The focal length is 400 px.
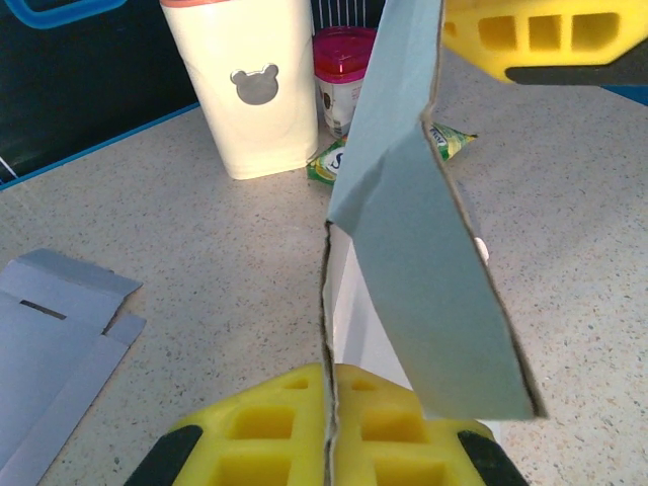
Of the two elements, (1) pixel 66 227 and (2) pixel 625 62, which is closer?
(2) pixel 625 62

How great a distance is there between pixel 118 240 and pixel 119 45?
0.906 ft

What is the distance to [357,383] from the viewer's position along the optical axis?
0.263 feet

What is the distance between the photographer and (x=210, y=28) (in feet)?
1.099

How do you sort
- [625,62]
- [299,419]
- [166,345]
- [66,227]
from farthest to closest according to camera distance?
1. [66,227]
2. [166,345]
3. [625,62]
4. [299,419]

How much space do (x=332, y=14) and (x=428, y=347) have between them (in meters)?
0.729

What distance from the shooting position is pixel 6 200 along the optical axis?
0.487 meters

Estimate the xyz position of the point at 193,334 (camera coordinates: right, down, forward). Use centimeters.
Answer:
(-11.7, 8.3, 35.3)

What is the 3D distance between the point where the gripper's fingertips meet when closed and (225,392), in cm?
25.5

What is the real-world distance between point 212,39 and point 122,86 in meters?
0.279

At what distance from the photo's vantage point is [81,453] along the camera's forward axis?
0.974 feet

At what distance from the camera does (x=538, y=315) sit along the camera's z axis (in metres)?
0.340

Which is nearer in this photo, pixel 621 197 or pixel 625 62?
pixel 625 62

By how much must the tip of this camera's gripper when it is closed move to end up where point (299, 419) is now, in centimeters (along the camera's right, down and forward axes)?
(-0.6, -0.4, -2.6)

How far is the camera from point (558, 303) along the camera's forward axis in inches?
13.58

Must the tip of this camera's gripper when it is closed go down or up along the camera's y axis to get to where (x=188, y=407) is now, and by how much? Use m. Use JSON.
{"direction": "down", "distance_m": 0.097}

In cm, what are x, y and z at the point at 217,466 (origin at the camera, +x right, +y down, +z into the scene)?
(-1.5, 3.2, 5.6)

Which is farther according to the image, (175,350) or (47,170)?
(47,170)

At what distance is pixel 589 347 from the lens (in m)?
0.318

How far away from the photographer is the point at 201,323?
0.359m

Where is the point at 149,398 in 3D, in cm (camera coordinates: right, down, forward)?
(-14.3, 12.7, 32.0)

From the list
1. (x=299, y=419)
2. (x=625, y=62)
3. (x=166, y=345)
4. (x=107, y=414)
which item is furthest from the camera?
(x=166, y=345)

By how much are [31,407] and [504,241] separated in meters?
0.441

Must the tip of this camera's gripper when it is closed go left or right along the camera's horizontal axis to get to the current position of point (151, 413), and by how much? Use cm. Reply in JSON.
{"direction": "left", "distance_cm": 13.9}

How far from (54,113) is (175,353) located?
0.393 meters

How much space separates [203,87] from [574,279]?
394mm

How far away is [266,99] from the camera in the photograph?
400 millimetres
